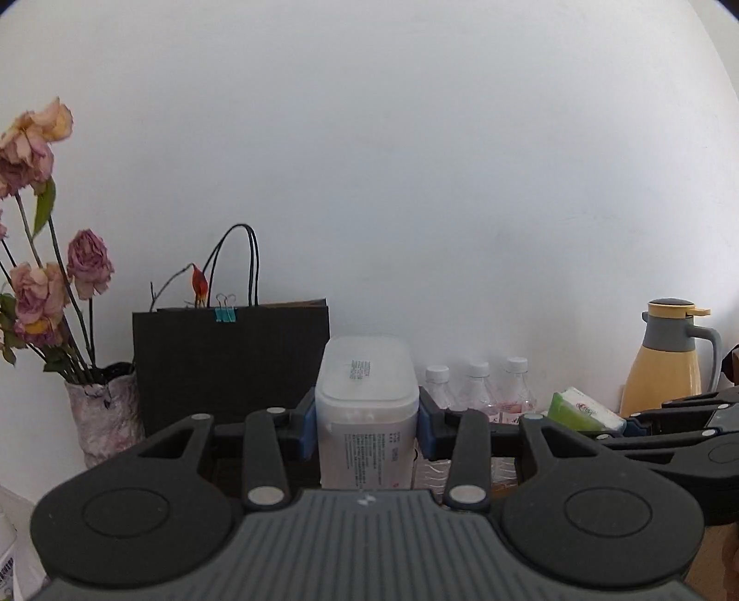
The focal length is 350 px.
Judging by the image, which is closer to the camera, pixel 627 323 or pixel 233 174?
pixel 233 174

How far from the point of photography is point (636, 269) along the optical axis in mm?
524

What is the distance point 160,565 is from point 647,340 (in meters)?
0.547

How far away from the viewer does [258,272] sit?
46.4 centimetres

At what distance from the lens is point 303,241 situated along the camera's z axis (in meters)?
0.468

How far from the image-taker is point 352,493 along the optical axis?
61 millimetres

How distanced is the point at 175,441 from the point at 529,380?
543 millimetres

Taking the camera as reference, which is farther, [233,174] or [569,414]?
[233,174]

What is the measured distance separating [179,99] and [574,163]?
2.259ft

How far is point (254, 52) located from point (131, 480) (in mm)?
615

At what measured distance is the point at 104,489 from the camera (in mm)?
48

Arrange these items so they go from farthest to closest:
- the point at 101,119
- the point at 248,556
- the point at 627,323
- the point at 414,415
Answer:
the point at 627,323 > the point at 101,119 > the point at 414,415 > the point at 248,556

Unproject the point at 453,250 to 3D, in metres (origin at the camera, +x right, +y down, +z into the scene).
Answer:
(0.124, -0.086, 0.488)

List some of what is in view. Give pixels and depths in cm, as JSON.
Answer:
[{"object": "translucent cotton-swab box", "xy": [365, 412], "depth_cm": 11.7}]

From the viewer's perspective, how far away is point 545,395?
20.50 inches

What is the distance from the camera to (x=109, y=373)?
41.6 cm

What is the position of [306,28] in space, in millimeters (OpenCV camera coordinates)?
(-104, -476, 435)

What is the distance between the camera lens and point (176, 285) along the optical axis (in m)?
0.420
